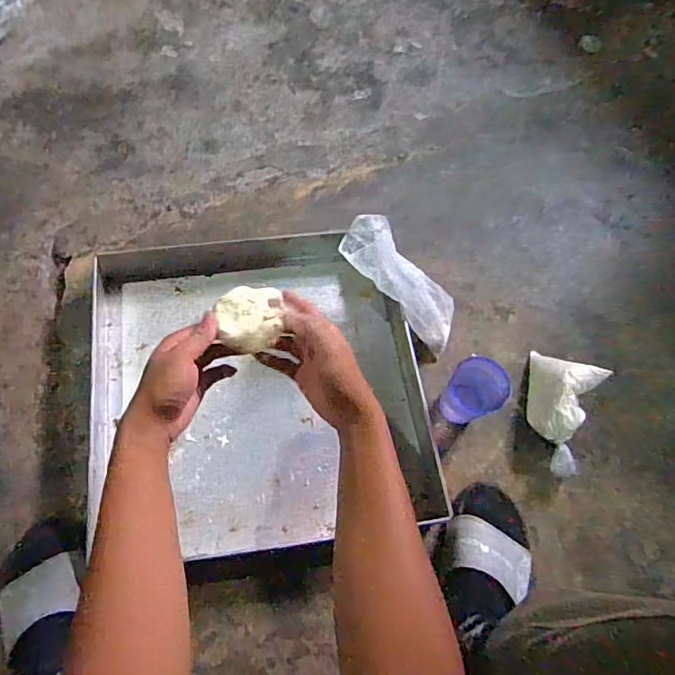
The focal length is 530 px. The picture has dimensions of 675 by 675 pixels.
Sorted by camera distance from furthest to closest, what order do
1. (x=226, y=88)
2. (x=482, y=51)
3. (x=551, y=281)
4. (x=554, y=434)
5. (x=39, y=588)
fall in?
(x=482, y=51) > (x=226, y=88) > (x=551, y=281) > (x=554, y=434) > (x=39, y=588)

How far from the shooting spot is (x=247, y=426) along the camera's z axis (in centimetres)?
75.3

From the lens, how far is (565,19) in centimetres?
120.2

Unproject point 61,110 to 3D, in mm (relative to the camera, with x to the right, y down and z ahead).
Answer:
(-515, -423, 942)

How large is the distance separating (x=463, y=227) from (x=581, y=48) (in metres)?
0.602

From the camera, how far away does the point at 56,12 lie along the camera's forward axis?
1.029 meters

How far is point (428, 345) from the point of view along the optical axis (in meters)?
0.809

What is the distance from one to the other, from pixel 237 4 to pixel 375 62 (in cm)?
33.1

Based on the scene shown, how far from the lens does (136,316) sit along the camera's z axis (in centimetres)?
79.9

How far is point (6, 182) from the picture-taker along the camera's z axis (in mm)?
872

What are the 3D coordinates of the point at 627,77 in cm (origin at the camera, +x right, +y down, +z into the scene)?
(57.3, -51.9, 109.4)

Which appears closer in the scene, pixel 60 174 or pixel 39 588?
pixel 39 588

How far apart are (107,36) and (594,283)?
1.028 meters

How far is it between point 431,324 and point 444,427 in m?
0.151

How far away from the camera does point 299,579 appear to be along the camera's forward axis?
2.230 feet

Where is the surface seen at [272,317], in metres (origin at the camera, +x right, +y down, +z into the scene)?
(-0.068, -0.021, 0.541)

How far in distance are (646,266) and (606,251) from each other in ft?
0.220

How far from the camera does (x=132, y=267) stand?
2.693ft

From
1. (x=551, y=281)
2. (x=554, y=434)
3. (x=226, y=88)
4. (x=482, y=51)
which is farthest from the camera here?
(x=482, y=51)

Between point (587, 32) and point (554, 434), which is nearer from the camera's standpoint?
point (554, 434)

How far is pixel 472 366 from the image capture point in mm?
728

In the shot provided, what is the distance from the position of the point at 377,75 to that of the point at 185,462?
83.1 cm
